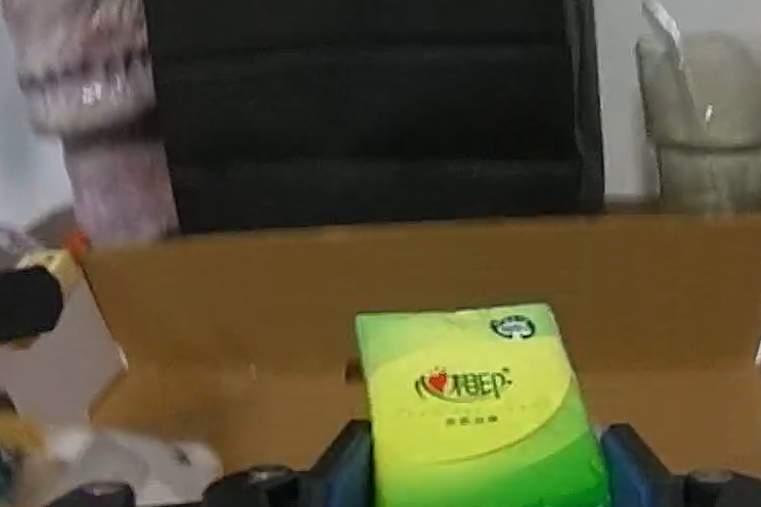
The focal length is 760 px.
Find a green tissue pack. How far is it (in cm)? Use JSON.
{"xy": [490, 470], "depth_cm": 11.9}
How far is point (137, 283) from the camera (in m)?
0.337
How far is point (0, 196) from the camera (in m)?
0.684
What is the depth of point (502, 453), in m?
0.122
